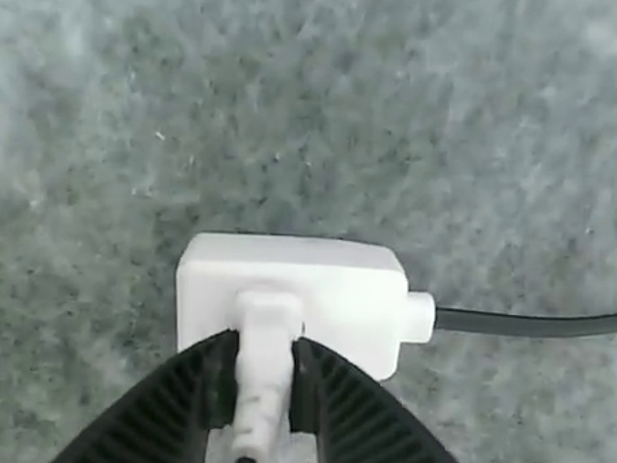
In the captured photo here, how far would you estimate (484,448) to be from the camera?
0.158 metres

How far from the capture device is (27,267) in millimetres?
140

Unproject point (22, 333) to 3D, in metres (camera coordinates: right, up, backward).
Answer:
(-0.069, -0.024, -0.145)

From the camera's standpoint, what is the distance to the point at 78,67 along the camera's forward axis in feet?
0.416

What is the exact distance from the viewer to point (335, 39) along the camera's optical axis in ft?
0.417

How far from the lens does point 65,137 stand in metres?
0.131

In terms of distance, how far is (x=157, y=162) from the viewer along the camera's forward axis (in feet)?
0.437

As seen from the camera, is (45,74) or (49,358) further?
(49,358)

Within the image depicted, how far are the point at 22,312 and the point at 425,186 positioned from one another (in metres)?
0.099

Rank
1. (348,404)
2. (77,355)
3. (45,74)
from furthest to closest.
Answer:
(77,355) → (45,74) → (348,404)

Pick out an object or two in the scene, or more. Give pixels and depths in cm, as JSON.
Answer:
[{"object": "grey mat", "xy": [510, 96], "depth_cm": 13.2}, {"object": "white outlet socket", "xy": [321, 287], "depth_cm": 12.6}]

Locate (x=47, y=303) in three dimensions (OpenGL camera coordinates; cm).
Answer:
(-6.1, -1.7, -14.3)

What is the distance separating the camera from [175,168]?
0.134 m

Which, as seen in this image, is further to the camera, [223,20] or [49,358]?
[49,358]

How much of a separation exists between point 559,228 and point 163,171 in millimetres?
91

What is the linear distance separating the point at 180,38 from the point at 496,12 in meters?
0.065

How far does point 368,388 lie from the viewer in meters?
0.110

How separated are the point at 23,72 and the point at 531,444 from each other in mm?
151
